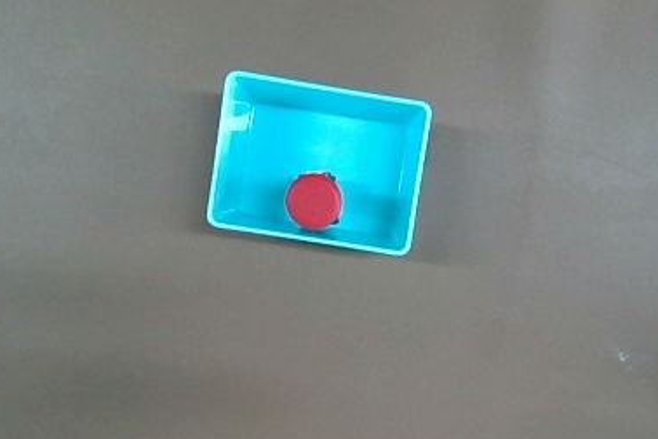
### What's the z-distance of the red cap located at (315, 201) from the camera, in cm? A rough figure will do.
around 46 cm

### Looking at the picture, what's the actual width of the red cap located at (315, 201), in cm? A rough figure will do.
around 4 cm

